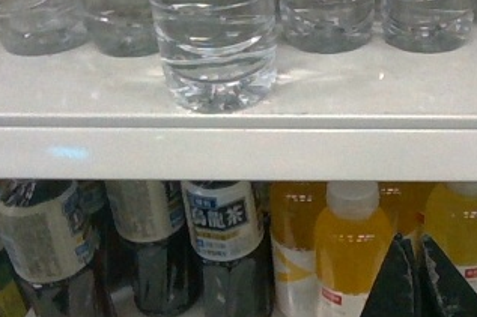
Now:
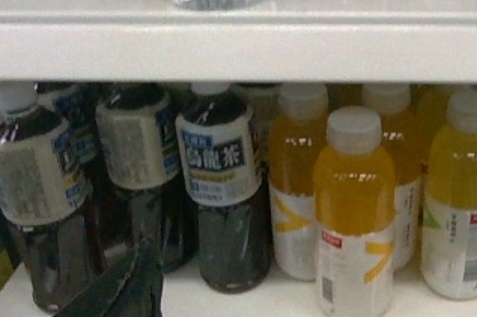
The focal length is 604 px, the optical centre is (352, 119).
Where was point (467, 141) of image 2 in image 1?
[461, 202]
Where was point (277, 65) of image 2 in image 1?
[279, 165]
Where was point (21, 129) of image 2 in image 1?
[33, 195]
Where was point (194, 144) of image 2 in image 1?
[199, 205]
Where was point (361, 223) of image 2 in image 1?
[359, 281]
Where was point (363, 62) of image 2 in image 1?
[360, 162]
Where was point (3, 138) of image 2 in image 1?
[16, 204]
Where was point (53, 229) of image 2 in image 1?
[64, 284]
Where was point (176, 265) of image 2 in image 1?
[182, 309]
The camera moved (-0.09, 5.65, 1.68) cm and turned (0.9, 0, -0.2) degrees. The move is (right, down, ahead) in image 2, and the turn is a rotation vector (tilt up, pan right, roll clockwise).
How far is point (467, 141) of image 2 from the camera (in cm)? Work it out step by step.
Match in image 1: (461, 202)
Lens distortion: small
With the camera's turn undone = (461, 202) rotated by (-0.9, 0, 0.2) degrees = (461, 212)
Parallax in y = 212 - 141 = 71 px
Pixels from centre = 212 - 119 = 93 px
Depth = (focal length · move down - pixels from centre · move ahead) / parallax = (604 · 5.65 - 93 · 1.68) / 71 = (3412.6 - 156.24) / 71 = 3256.36 / 71 = 45.9 cm
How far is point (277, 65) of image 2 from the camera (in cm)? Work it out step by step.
Match in image 1: (279, 165)
Lens distortion: small
With the camera's turn undone = (279, 165) rotated by (-0.9, 0, 0.2) degrees = (279, 174)
Parallax in y = 174 - 65 = 109 px
Pixels from centre = 174 - 119 = 55 px
Depth = (focal length · move down - pixels from centre · move ahead) / parallax = (604 · 5.65 - 55 · 1.68) / 109 = (3412.6 - 92.4) / 109 = 3320.2 / 109 = 30.5 cm
